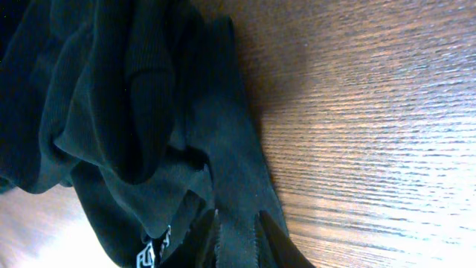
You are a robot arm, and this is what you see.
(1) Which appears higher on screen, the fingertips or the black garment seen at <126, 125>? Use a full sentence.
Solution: The black garment seen at <126, 125> is higher in the picture.
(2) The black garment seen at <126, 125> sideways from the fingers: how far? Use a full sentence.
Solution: To be in line with the black garment seen at <126, 125>, the fingertips should slide 37 millimetres left.
